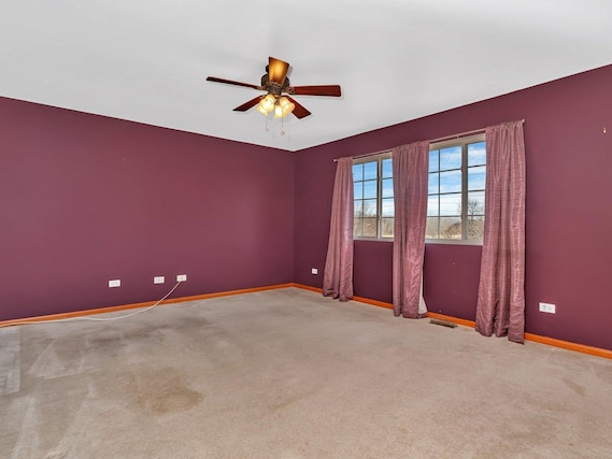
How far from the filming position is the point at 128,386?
2.36 meters

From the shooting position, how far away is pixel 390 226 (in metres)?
4.80

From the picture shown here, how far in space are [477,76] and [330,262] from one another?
327 cm

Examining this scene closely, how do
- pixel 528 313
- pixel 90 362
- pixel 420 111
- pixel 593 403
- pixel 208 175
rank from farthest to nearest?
pixel 208 175
pixel 420 111
pixel 528 313
pixel 90 362
pixel 593 403

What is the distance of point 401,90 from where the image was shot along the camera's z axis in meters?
3.50

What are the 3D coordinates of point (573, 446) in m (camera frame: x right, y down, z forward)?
(1.40, 1.14, 1.68)

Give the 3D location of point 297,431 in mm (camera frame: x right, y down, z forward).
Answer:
(-46, 1130, 1837)

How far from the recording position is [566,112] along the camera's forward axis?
3122 millimetres

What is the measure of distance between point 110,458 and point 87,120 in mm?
4191

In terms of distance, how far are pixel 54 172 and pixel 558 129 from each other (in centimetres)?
570

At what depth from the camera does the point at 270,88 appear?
108 inches

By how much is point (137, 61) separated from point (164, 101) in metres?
0.94

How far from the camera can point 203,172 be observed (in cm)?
533

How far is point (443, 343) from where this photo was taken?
127 inches

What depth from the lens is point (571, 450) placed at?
1.65 meters

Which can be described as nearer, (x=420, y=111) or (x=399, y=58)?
(x=399, y=58)

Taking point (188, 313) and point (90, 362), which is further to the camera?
point (188, 313)

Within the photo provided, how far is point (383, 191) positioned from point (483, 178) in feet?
4.71

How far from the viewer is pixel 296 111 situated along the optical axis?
10.2ft

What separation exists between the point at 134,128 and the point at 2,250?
2.16 meters

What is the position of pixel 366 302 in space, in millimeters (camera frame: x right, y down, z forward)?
(917, 1108, 4947)

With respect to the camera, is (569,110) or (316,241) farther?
(316,241)

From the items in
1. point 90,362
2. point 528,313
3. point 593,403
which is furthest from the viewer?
point 528,313
